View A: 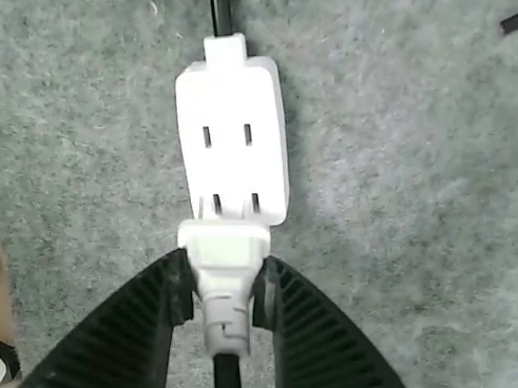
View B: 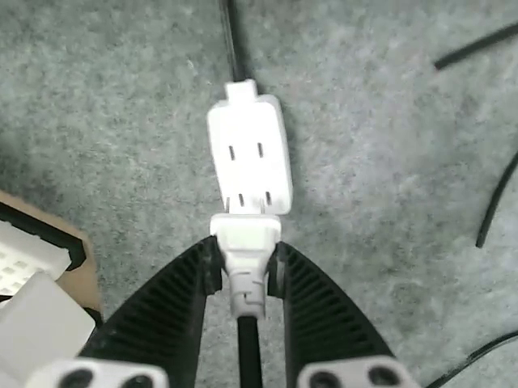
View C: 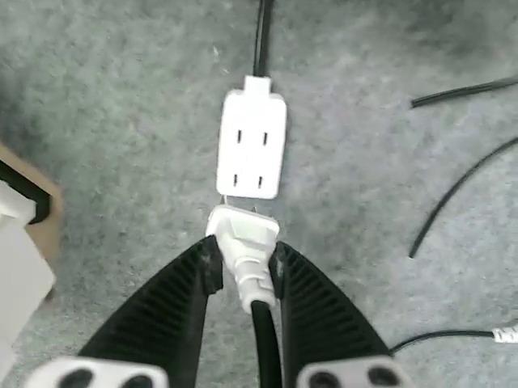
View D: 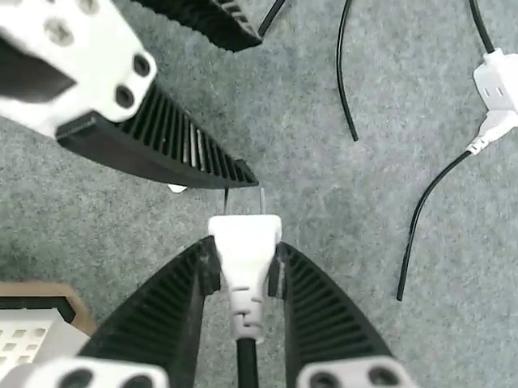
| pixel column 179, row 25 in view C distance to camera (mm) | 162 |
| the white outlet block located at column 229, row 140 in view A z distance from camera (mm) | 135 |
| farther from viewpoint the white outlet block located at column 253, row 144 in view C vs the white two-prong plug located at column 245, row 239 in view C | white outlet block |
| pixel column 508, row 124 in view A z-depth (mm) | 152 |
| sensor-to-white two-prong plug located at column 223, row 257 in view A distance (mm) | 117 |
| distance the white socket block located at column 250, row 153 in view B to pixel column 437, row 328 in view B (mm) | 159 |
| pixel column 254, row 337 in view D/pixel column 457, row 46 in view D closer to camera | pixel column 254, row 337 in view D |
